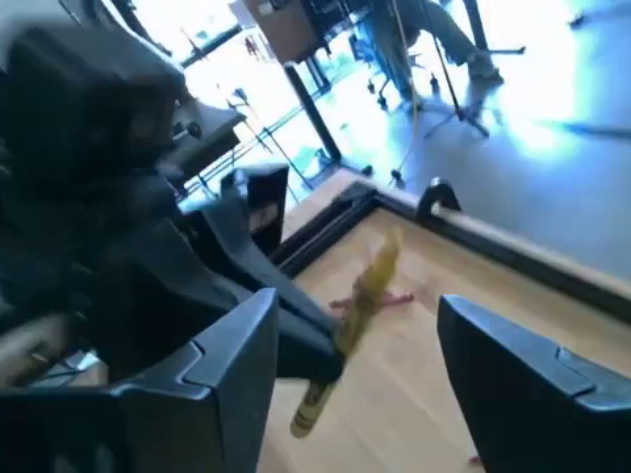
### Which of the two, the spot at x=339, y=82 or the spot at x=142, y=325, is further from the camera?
The spot at x=339, y=82.

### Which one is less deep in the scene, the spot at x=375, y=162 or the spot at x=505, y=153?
The spot at x=505, y=153.

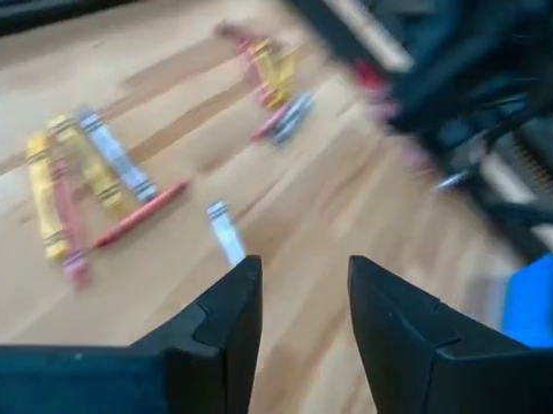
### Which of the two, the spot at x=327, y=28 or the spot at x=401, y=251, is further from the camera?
The spot at x=327, y=28.

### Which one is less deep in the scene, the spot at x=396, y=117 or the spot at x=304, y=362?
The spot at x=396, y=117.

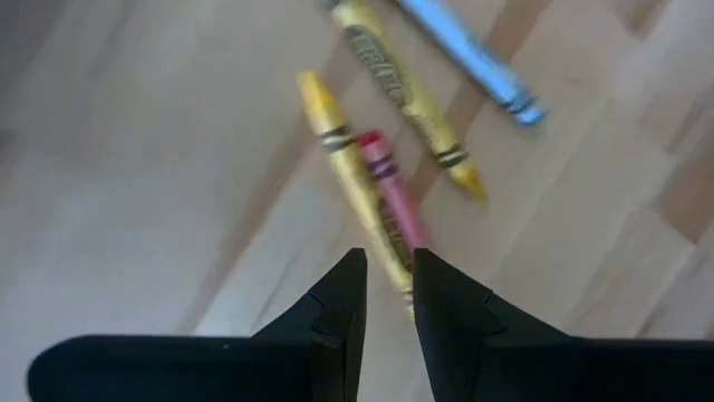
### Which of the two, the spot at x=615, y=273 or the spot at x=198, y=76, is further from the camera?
The spot at x=615, y=273.

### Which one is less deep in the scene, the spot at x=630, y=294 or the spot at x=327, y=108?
The spot at x=327, y=108.

